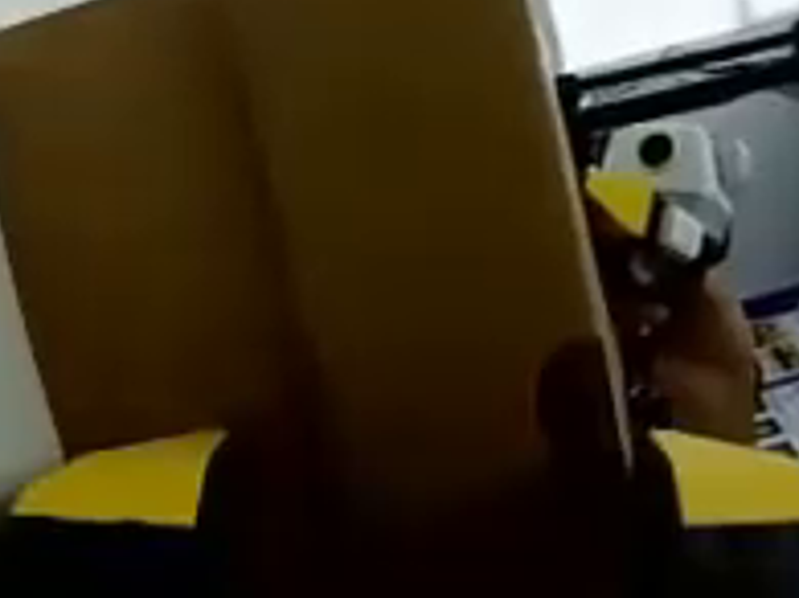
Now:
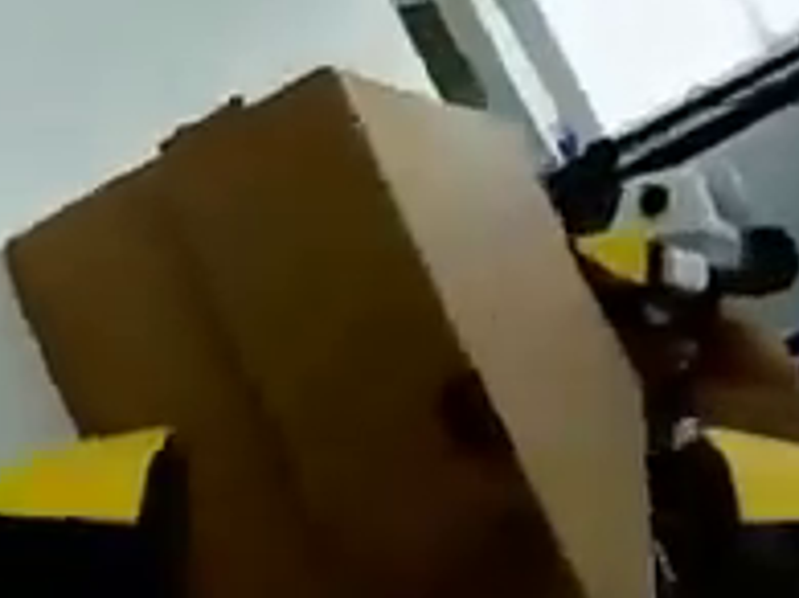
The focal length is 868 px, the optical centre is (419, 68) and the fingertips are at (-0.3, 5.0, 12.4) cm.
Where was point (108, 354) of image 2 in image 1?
[83, 186]
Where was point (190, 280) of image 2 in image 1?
[233, 114]
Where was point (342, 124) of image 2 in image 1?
out of view
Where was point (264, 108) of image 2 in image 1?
out of view
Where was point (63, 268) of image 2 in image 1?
[46, 77]
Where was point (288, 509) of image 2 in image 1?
[305, 445]
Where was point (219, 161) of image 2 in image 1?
out of view
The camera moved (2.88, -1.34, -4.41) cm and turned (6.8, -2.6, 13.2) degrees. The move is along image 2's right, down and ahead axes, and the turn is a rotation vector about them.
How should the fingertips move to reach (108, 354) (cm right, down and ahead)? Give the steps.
Same point in image 1: (83, 186)
Lens distortion: too large to triangulate
Depth by eye ≈ 17.1 cm
Right of the camera ≈ -6.7 cm
Down from the camera ≈ 6.2 cm
Offset = (right, down, depth) - fingertips = (-6.7, 6.2, 17.1) - (-0.3, 5.0, 12.4) = (-6.4, 1.2, 4.7) cm
Between the fingers? no
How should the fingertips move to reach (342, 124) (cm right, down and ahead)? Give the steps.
Same point in image 1: out of view, so can't triangulate
Depth by eye ≈ 15.7 cm
Right of the camera = (x - centre x) * depth / focal length = (342 - 419) * 15.7 / 868 = -1.4 cm
Down from the camera = (y - centre y) * depth / focal length = (124 - 68) * 15.7 / 868 = 1.0 cm
Offset = (right, down, depth) - fingertips = (-1.4, 1.0, 15.7) - (-0.3, 5.0, 12.4) = (-1.1, -4.0, 3.3) cm
Between the fingers? no
